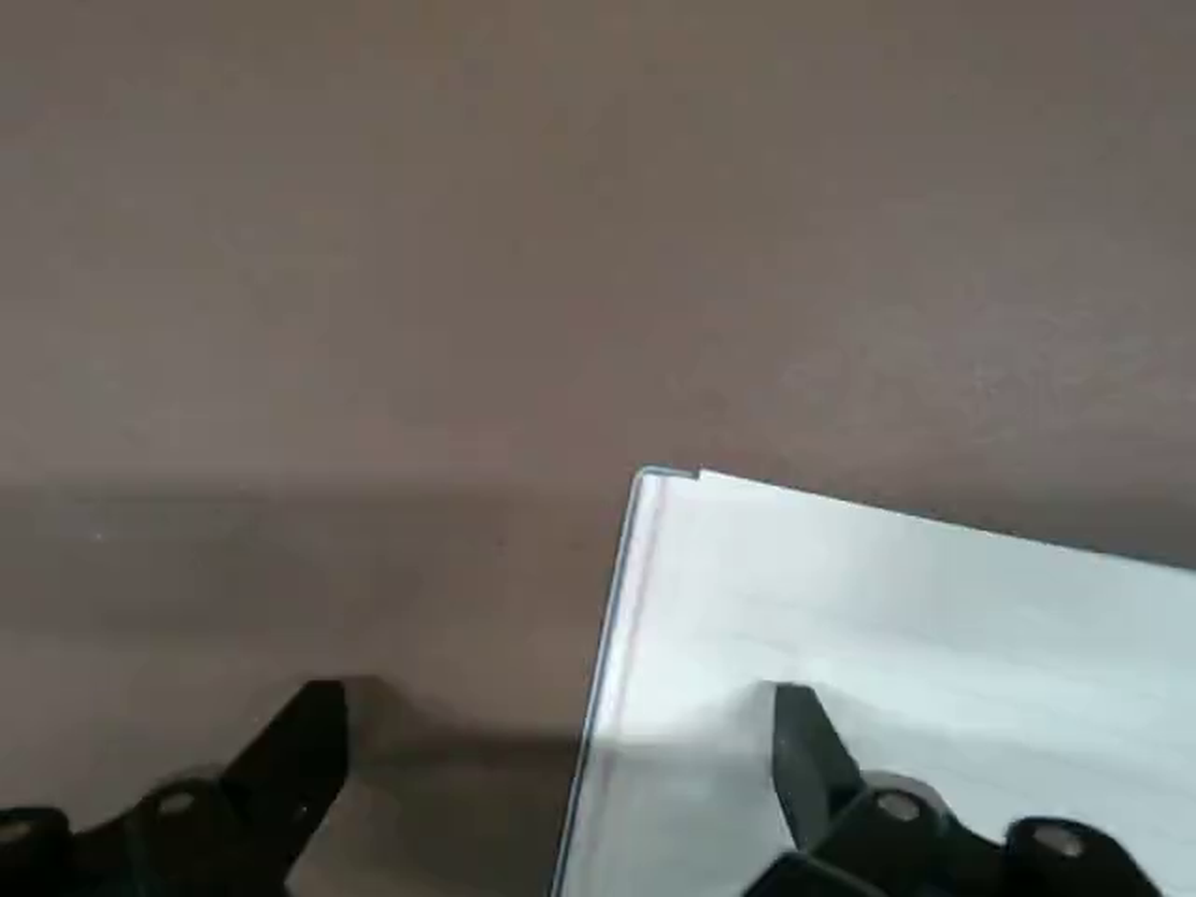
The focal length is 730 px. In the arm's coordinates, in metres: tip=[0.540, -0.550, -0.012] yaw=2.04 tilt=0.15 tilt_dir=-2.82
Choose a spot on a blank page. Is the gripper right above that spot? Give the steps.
Blank page: at (1015, 673)
Where the gripper would land: (562, 693)
Offset right in the image ~ 0.089 m
Offset up in the image ~ 0.009 m
Image right, in the arm's axes = (cos(yaw), sin(yaw)) = (cos(2.04), sin(2.04)) = (-0.452, 0.892)
Image up, in the arm's axes = (-sin(yaw), cos(yaw)) = (-0.892, -0.452)
Move = offset right * image right + offset up * image up = 0.089 * (-0.452, 0.892) + 0.009 * (-0.892, -0.452) = (-0.048, 0.075) m
New position = tip + move = (0.540, -0.550) + (-0.048, 0.075) = (0.492, -0.475) m
Length of the move = sqrt((-0.048)**2 + 0.075**2) = 0.089 m
Lined up (within 0.02 m)? 0.089 >= 0.02, so no
